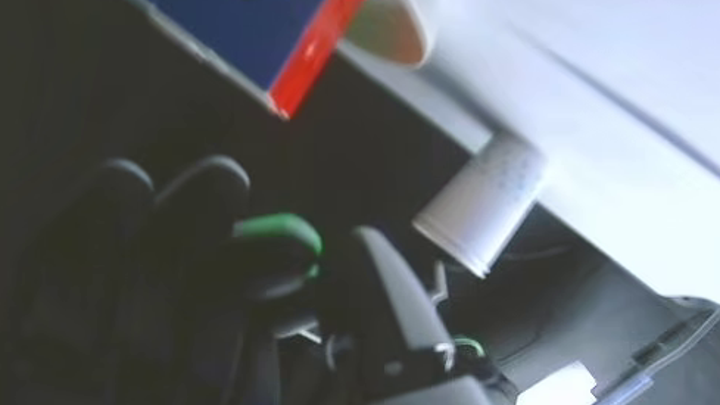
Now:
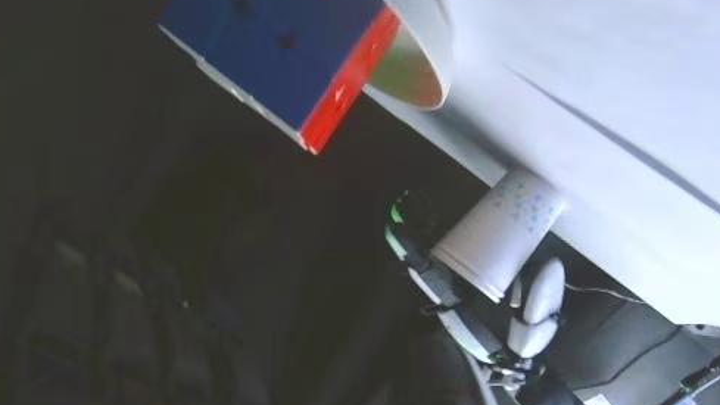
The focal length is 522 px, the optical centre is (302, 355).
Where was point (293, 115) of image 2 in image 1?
[261, 72]
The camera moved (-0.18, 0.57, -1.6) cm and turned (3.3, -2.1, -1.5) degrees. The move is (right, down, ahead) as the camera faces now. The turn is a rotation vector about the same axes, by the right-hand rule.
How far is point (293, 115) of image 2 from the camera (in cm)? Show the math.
Match in image 1: (261, 72)
Lens distortion: too large to triangulate
Depth ≈ 16.8 cm
